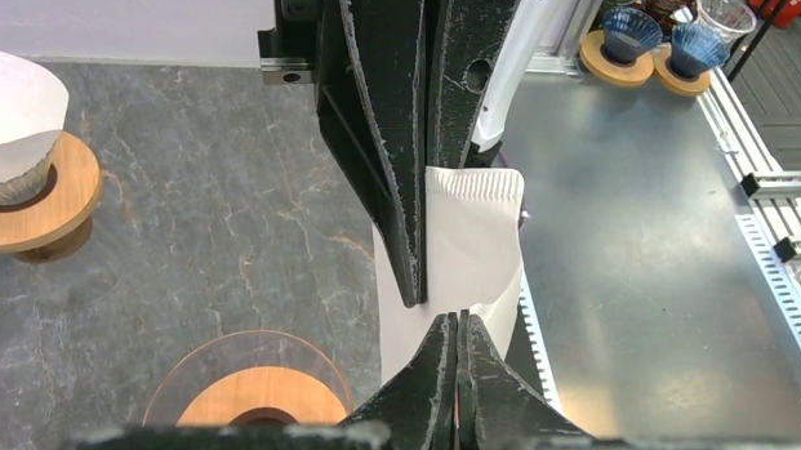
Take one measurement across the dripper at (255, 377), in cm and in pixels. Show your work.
Real size: about 16.4 cm
Endpoints: (165, 377), (343, 377)
Size in the image = 343 - 165 = 178 px
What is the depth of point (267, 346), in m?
0.553
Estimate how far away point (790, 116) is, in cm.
233.7
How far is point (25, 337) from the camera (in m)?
0.515
